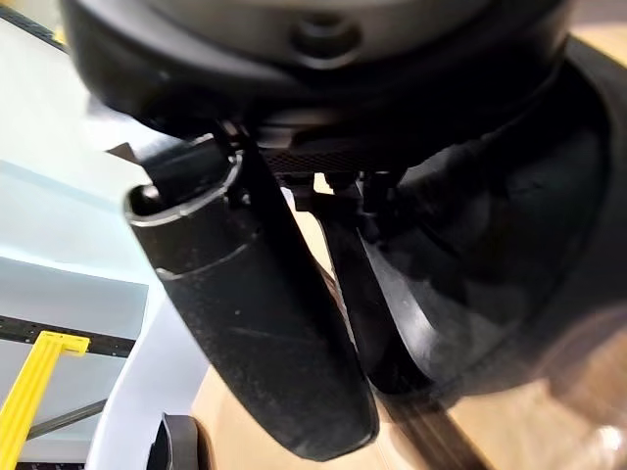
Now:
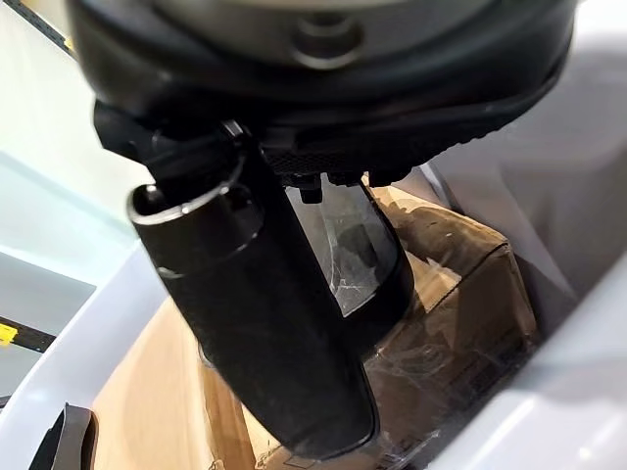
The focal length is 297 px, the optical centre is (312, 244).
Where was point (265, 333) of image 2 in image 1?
on the gripper
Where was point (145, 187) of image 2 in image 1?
on the gripper
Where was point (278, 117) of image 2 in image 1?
on the gripper
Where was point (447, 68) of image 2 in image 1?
on the gripper
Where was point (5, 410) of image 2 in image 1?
[96, 430]
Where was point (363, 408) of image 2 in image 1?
on the gripper
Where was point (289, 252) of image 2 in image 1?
on the gripper
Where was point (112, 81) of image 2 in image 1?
on the gripper
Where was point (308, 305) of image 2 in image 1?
on the gripper
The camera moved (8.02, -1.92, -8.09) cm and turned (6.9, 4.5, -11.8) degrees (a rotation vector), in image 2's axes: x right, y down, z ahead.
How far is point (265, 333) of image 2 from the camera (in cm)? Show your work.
Match in image 1: it moves with the camera, so can't triangulate
Estimated depth ≈ 6.7 cm
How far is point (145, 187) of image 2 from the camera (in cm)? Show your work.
Match in image 1: it moves with the camera, so can't triangulate
Estimated depth ≈ 5.9 cm
